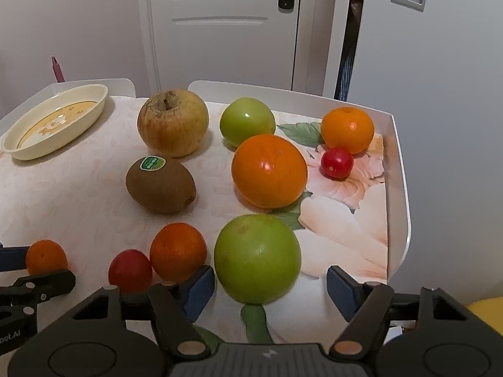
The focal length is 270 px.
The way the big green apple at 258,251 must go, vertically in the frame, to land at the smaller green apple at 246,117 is up.
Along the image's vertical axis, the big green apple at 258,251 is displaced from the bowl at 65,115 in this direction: down.
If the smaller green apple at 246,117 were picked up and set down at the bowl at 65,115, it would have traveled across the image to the left.
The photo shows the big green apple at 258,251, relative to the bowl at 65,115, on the right.
